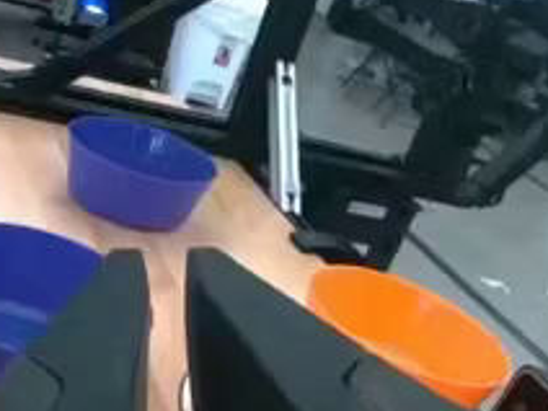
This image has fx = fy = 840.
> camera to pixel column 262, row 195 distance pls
~78.1 cm
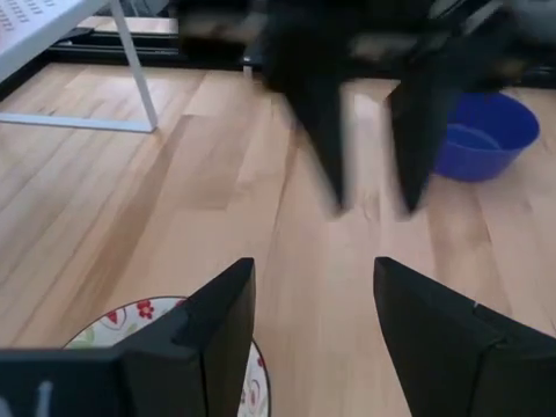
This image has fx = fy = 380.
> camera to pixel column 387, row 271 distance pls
~9.4 cm
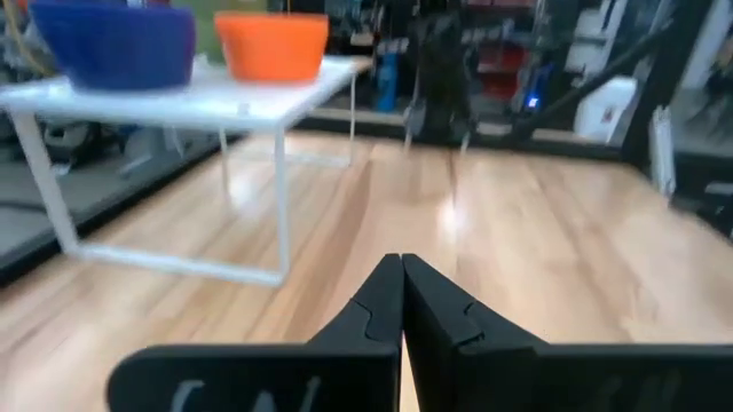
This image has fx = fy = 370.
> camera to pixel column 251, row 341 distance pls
~28.1 cm
